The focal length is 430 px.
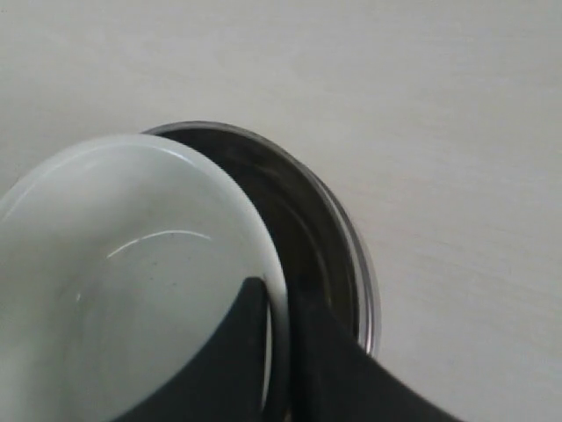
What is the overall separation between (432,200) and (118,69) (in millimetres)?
233

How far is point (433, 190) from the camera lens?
0.21m

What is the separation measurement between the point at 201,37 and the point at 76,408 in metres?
0.23

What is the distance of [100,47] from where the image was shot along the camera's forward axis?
1.059ft

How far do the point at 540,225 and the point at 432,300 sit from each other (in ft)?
0.18

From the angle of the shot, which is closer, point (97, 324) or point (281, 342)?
point (281, 342)

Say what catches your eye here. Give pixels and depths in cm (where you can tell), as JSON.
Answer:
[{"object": "white bowl", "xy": [122, 272], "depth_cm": 15.4}, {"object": "steel bowls", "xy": [320, 232]}]

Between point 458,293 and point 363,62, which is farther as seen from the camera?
point 363,62

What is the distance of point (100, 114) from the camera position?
0.30 metres

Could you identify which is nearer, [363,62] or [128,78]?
[363,62]

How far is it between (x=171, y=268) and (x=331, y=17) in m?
0.18

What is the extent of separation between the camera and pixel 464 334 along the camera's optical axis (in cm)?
18.8

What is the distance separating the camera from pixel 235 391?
2.61 inches

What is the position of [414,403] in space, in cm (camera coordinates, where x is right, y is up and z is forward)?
(1.9, -3.0, 6.3)

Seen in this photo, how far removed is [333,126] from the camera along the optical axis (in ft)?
0.77

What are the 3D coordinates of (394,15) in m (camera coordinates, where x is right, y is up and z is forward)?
(0.063, 0.097, 0.238)

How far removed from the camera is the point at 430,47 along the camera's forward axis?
0.739 feet

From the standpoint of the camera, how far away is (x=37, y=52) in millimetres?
350
